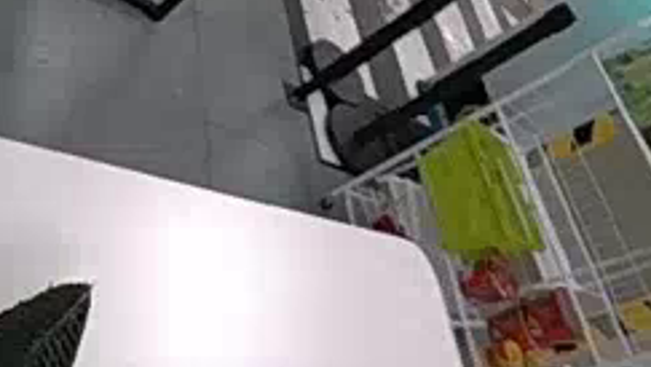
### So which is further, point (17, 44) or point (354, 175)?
point (354, 175)

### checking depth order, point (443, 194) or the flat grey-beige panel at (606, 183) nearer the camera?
point (443, 194)

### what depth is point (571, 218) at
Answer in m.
2.06 m

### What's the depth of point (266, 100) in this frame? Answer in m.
1.91 m

